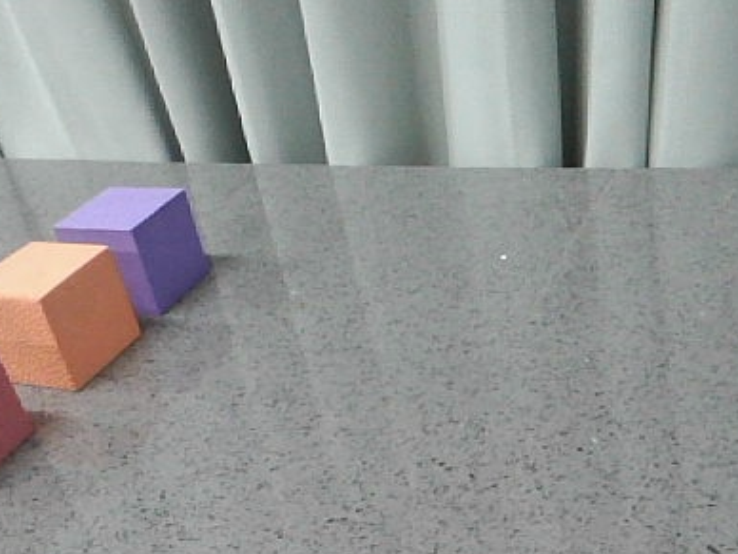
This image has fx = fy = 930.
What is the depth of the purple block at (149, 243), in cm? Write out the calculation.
Real span ≈ 8.1 cm
Opposite edges: (100, 194), (193, 287)
Span in pixels = √((193 − 100)² + (287 − 194)²) = 132 px
Distance from the camera = focal length × real span / span in pixels = 930 × 8.1 / 132 = 57.1 cm
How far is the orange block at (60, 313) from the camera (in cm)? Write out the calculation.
Real span ≈ 8.5 cm
Opposite edges: (18, 249), (98, 372)
Span in pixels = √((98 − 18)² + (372 − 249)²) = 147 px
Distance from the camera = focal length × real span / span in pixels = 930 × 8.5 / 147 = 53.8 cm
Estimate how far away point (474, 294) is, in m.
0.545
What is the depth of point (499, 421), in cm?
44.3
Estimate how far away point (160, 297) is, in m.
0.582
